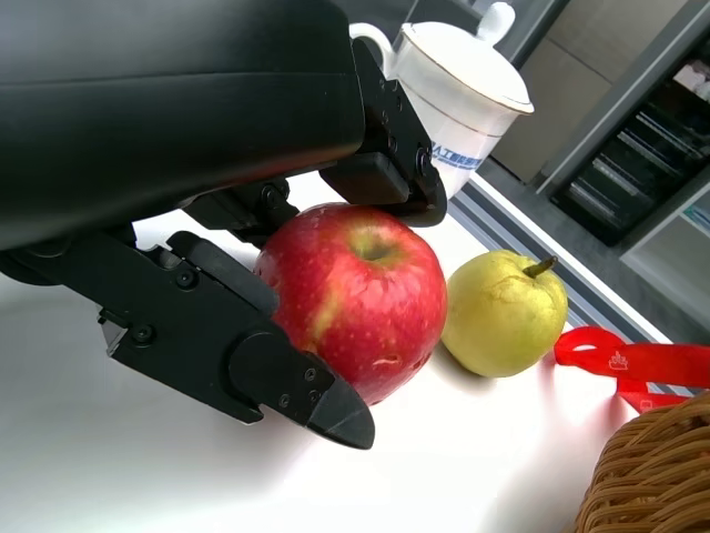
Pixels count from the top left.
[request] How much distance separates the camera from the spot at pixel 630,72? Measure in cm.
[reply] 213.6 centimetres
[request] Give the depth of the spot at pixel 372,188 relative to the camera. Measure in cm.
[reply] 13.2 centimetres
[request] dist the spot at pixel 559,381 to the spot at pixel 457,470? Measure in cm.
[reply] 11.6 centimetres
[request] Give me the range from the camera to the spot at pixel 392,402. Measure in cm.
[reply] 18.6 centimetres
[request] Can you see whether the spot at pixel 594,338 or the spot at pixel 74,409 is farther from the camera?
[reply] The spot at pixel 594,338
